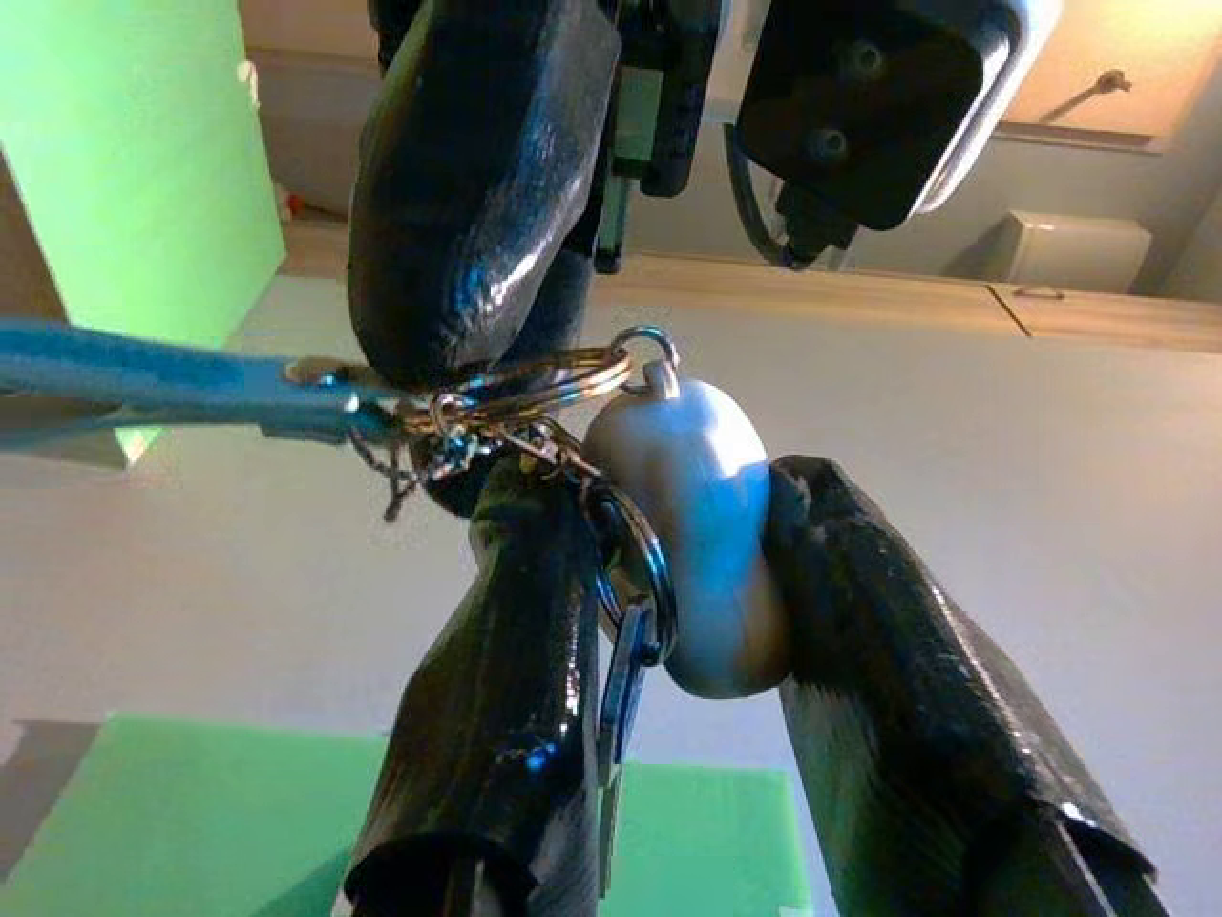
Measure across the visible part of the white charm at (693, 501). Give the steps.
Physical size: about 3.8 cm
Opposite edges: (645, 379), (767, 689)
Apparent size = sqrt((767 - 645)^2 + (689 - 379)^2) = 333 px
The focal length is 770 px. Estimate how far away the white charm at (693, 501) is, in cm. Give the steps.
Distance from the camera = focal length * physical size / apparent size = 770 * 3.8 / 333 = 8.8 cm
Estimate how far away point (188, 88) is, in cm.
80.0
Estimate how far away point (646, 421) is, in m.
0.090
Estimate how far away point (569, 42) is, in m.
0.083
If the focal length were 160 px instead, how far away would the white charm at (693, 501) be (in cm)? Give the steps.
Distance from the camera = focal length * physical size / apparent size = 160 * 3.8 / 333 = 1.8 cm
